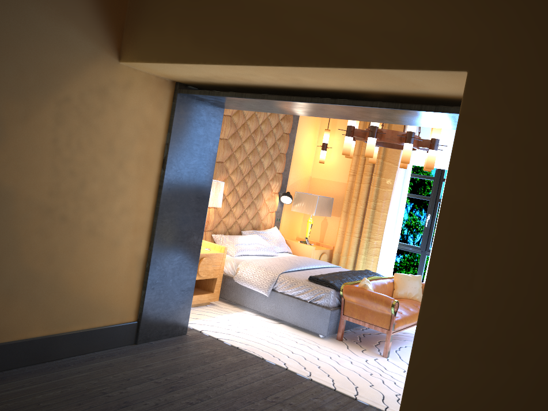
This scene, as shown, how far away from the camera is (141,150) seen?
158 inches

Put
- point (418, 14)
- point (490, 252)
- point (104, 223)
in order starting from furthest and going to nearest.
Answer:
point (104, 223) → point (418, 14) → point (490, 252)

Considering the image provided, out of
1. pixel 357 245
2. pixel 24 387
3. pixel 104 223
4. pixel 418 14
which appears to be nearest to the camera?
pixel 418 14

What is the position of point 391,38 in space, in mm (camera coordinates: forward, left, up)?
(2522, -578, 818)

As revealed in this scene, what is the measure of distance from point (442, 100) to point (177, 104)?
7.02 ft

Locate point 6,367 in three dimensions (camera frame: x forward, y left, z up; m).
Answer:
(3.40, 1.78, -1.08)

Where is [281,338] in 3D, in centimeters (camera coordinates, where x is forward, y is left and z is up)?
(510, -8, -133)

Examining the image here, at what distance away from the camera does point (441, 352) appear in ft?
7.51

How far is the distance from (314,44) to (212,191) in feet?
10.2

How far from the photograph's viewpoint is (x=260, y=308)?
18.9 ft

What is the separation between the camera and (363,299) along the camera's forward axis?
5162 millimetres

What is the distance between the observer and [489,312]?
7.16ft

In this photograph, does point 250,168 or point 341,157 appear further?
point 341,157

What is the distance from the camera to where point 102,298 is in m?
3.96

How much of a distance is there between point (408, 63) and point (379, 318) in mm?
3235

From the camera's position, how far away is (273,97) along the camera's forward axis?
360cm

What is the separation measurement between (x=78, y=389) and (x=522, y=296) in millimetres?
2735

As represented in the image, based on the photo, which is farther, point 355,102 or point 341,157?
point 341,157

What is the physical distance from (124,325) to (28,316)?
2.73ft

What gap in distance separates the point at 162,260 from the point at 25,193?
1.33 meters

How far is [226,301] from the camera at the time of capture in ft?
20.1

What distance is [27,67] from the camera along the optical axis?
321 cm
